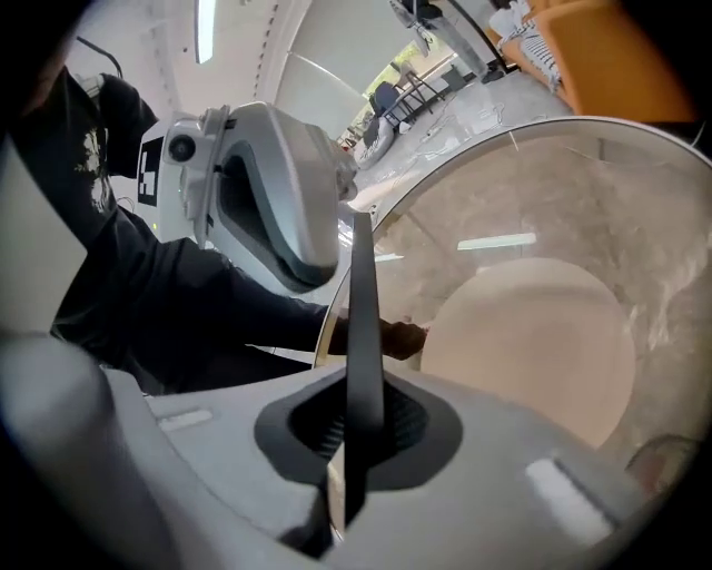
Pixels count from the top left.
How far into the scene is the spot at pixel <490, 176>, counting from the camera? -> 24.1 centimeters
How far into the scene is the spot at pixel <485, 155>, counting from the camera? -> 22.0 centimeters
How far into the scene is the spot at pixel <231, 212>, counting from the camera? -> 9.7 centimeters
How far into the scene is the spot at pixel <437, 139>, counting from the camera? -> 127.8 centimeters
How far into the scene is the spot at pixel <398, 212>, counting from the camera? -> 34.2 centimeters
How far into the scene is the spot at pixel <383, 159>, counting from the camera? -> 237.7 centimeters
